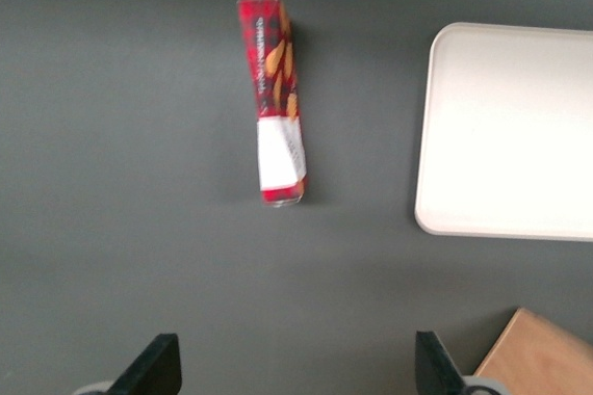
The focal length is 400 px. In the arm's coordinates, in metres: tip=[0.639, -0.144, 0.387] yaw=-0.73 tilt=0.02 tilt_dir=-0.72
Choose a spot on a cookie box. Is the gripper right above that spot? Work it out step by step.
Cookie box: at (274, 97)
Where the gripper would land: (307, 198)
Error right in the picture ≈ -0.031 m
Error up in the picture ≈ 0.124 m
Picture right, in the arm's axes = (cos(yaw), sin(yaw)) = (cos(-0.73), sin(-0.73)) = (0.745, -0.667)
Picture up, in the arm's axes = (-sin(yaw), cos(yaw)) = (0.667, 0.745)
Move = error right × picture right + error up × picture up = -0.031 × (0.745, -0.667) + 0.124 × (0.667, 0.745) = (0.060, 0.113) m
Goal = tip + move = (0.639, -0.144) + (0.060, 0.113) = (0.699, -0.031) m
Distance to move = √(0.060² + 0.113²) = 0.128 m
Lined up (within 0.02 m)? 0.128 ≥ 0.02, so no
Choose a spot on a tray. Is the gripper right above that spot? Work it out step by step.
Tray: at (458, 139)
Where the gripper would land: (307, 198)
Error right in the picture ≈ 0.200 m
Error up in the picture ≈ 0.076 m
Picture right, in the arm's axes = (cos(yaw), sin(yaw)) = (cos(-0.73), sin(-0.73)) = (0.745, -0.667)
Picture up, in the arm's axes = (-sin(yaw), cos(yaw)) = (0.667, 0.745)
Move = error right × picture right + error up × picture up = 0.200 × (0.745, -0.667) + 0.076 × (0.667, 0.745) = (0.200, -0.077) m
Goal = tip + move = (0.639, -0.144) + (0.200, -0.077) = (0.839, -0.221) m
Distance to move = √(0.200² + (-0.077)²) = 0.214 m
Lined up (within 0.02 m)? 0.214 ≥ 0.02, so no
